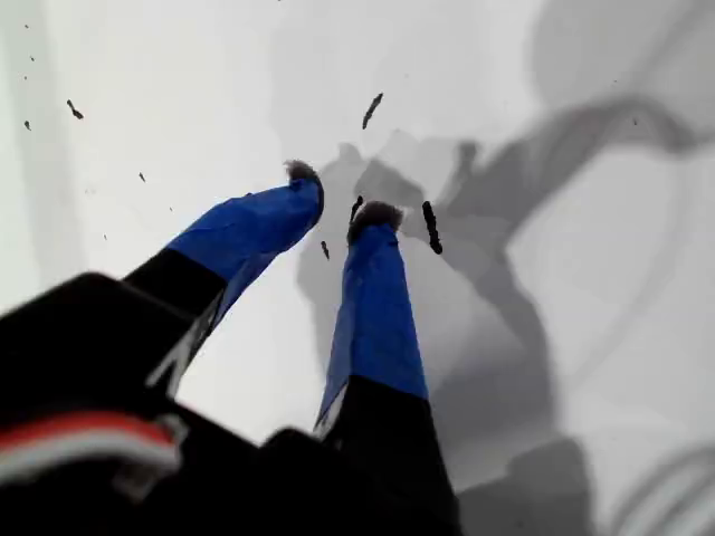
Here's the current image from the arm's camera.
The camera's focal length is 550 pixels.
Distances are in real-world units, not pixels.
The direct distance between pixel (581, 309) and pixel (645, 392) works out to 1.2 in.
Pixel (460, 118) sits 6.1 in from the camera.
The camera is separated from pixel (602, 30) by 5.3 in.
